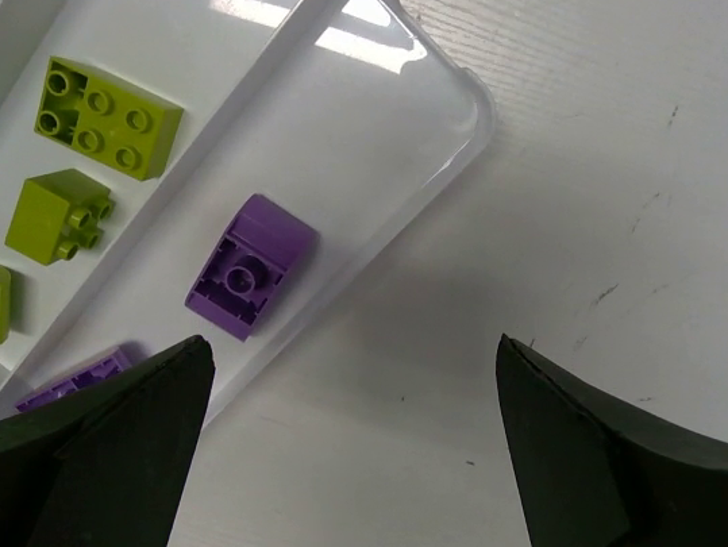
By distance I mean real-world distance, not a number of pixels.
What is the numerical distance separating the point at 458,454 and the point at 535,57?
0.627ft

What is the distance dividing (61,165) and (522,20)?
0.21 meters

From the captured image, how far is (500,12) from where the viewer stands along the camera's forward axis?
20.7 centimetres

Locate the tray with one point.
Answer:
[308,107]

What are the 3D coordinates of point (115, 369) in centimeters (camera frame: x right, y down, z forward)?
(-11.9, 4.6, 25.3)

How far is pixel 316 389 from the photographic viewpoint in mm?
267

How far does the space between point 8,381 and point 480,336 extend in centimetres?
23.2

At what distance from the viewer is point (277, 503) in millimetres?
292

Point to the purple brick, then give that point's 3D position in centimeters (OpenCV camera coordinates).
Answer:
[251,262], at (-4.8, -0.4, 22.7)

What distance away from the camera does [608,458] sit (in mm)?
77

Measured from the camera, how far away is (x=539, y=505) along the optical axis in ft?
0.36

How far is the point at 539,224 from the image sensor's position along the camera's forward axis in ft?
0.76

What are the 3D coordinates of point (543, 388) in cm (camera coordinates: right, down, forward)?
(3.7, 2.4, 10.7)

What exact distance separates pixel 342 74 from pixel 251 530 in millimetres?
249

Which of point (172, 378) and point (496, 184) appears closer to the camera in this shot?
point (172, 378)

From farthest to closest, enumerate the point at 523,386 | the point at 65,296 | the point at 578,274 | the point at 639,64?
the point at 65,296 > the point at 578,274 > the point at 639,64 > the point at 523,386

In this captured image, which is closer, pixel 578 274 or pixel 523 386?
pixel 523 386

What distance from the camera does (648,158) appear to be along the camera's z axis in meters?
0.22

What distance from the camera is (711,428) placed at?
0.830 feet
